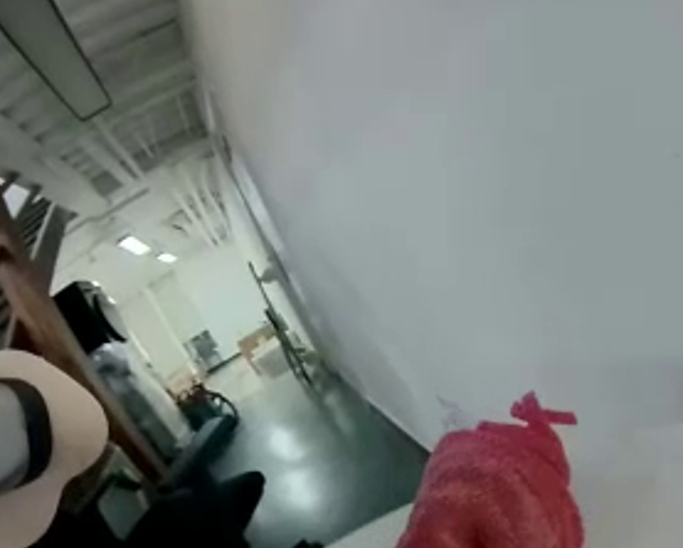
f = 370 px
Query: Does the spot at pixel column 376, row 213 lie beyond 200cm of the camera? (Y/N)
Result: N.
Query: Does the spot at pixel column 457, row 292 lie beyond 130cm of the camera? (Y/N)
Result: N.
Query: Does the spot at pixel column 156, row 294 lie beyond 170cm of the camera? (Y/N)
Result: Y.
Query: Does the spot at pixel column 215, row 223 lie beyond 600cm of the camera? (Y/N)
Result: N.
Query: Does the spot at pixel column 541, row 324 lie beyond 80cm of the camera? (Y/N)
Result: N.
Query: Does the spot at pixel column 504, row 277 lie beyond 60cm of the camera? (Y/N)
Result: N.
